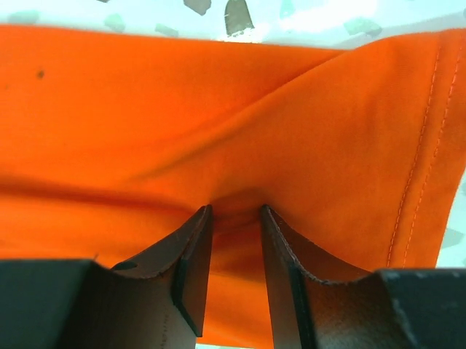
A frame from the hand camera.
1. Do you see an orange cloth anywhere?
yes
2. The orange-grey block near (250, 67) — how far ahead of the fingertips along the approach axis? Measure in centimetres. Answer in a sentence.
There isn't an orange-grey block in this view.
